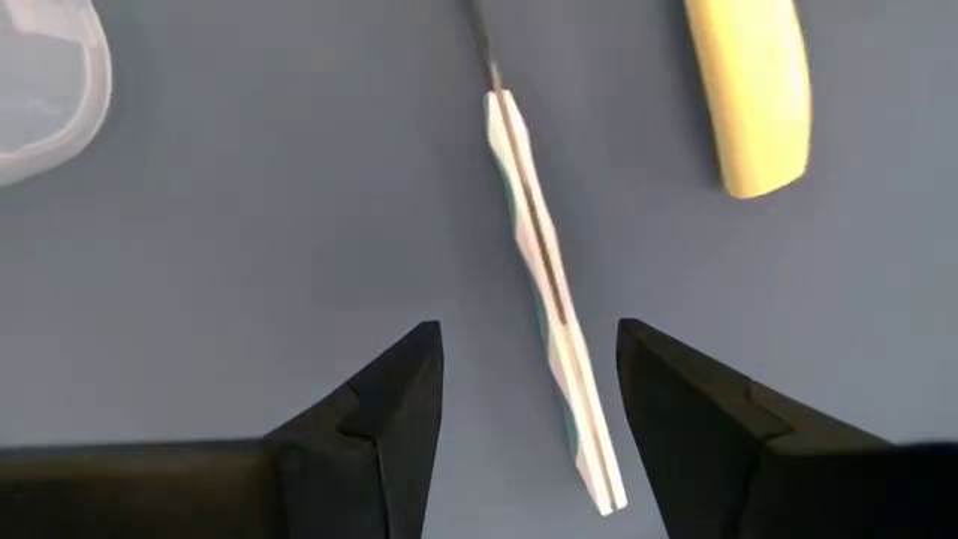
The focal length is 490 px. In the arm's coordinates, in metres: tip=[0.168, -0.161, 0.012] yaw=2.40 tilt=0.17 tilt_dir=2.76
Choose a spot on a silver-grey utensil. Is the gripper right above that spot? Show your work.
Silver-grey utensil: pixel (547, 300)
Going straight down, the gripper lands at: (504, 312)
Error right in the picture ≈ 0.011 m
Error up in the picture ≈ 0.004 m
Picture right, in the arm's axes = (cos(yaw), sin(yaw)) = (cos(2.40), sin(2.40)) = (-0.737, 0.675)
Picture up, in the arm's axes = (-sin(yaw), cos(yaw)) = (-0.675, -0.737)
Move = error right × picture right + error up × picture up = 0.011 × (-0.737, 0.675) + 0.004 × (-0.675, -0.737) = (-0.011, 0.004) m
Target = tip + move = (0.168, -0.161) + (-0.011, 0.004) = (0.157, -0.157) m
Distance to move = √((-0.011)² + 0.004²) = 0.012 m
Lined up (within 0.02 m)? 0.012 < 0.02, so yes
